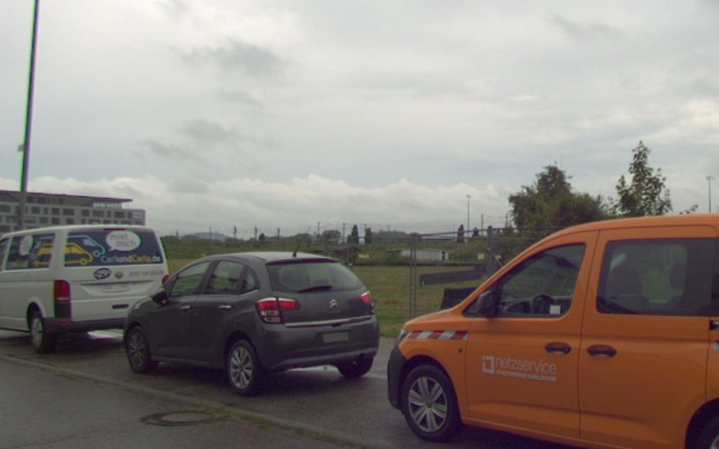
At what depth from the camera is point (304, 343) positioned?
846 centimetres

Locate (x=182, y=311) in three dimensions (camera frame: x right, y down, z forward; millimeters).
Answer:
(-2037, 999, 9639)

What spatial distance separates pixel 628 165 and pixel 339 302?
1720 centimetres

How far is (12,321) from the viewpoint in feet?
45.7

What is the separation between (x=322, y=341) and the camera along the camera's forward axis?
8.53 meters

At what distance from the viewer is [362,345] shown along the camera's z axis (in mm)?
8838

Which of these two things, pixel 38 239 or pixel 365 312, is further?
pixel 38 239

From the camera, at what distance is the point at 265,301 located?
8549 millimetres

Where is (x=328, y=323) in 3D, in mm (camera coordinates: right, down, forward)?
(-308, 1053, 8653)

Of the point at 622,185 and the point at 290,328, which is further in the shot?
the point at 622,185

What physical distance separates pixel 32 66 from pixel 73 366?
9231 millimetres

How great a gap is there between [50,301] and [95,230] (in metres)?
1.20

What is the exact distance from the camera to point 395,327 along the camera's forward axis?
618cm

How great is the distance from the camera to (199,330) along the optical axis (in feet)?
30.1

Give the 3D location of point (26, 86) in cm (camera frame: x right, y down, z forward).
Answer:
(-718, -296, 1866)

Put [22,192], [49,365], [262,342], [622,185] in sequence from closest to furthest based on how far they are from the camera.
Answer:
[262,342] < [49,365] < [22,192] < [622,185]

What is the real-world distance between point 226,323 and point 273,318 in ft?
2.31

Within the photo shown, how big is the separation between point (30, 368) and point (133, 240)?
2448mm

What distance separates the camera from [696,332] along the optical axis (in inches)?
169

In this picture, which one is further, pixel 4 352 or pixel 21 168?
pixel 21 168

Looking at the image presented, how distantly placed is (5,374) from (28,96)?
9.18 meters

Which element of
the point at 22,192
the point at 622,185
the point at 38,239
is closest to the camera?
the point at 38,239

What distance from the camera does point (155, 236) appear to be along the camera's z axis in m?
13.7
